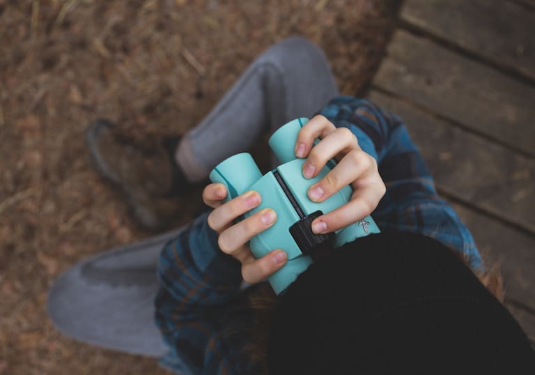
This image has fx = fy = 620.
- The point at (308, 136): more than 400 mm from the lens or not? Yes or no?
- yes
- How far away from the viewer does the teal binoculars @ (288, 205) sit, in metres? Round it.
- about 0.51 m
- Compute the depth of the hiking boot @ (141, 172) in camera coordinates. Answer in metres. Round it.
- about 0.89 m
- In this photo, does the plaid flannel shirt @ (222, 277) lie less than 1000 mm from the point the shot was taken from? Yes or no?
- yes
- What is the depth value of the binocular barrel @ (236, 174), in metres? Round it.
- about 0.53 m
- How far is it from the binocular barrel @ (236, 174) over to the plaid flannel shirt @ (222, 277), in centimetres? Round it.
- about 16 cm
